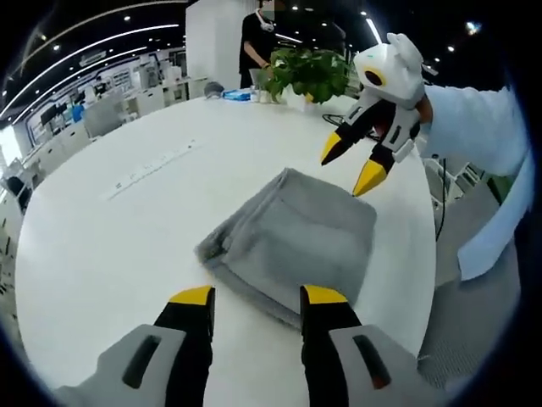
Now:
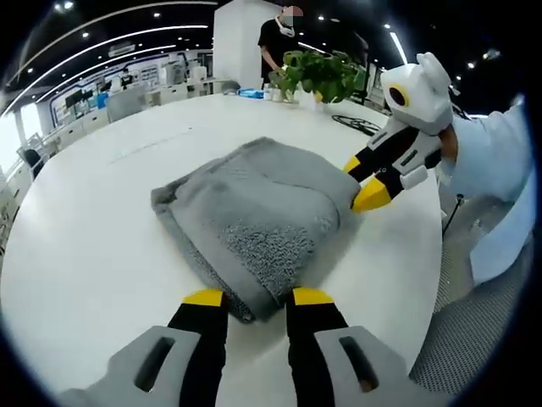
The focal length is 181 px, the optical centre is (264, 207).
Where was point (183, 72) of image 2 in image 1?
[157, 74]
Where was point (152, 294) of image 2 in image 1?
[229, 341]
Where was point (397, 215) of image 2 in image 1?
[400, 224]
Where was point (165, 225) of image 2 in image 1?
[224, 279]
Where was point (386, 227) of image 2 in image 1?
[393, 238]
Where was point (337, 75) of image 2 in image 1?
[327, 74]
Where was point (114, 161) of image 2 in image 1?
[116, 194]
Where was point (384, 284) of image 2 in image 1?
[398, 286]
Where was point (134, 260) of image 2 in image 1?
hidden
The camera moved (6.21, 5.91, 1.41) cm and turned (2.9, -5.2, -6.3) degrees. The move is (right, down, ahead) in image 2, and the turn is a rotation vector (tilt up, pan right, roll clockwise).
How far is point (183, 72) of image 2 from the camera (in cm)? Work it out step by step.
Same point in image 1: (157, 74)
Lens distortion: too large to triangulate
Depth: about 248.4 cm
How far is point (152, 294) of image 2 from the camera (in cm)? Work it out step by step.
Same point in image 1: (229, 341)
Lens distortion: too large to triangulate
Depth: about 12.2 cm
